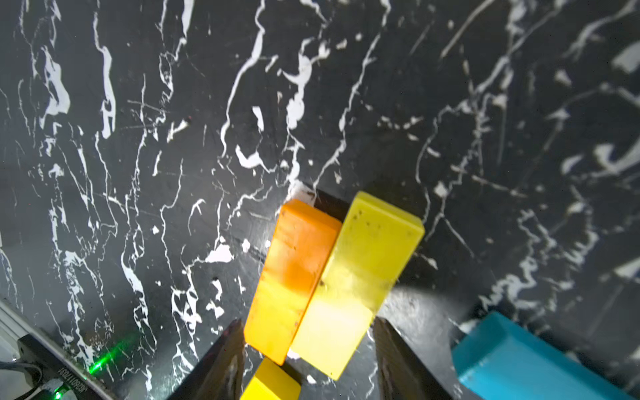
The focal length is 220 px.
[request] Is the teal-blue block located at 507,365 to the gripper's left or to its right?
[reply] right
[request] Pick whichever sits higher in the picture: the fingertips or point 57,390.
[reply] The fingertips.
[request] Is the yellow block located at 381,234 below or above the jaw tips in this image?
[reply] Above.
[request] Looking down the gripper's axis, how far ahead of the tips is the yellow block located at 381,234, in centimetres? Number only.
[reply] 1.2
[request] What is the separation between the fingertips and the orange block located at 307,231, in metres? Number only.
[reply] 0.039
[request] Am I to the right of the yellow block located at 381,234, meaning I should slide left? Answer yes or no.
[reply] No.
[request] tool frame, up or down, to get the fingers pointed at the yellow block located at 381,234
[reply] up
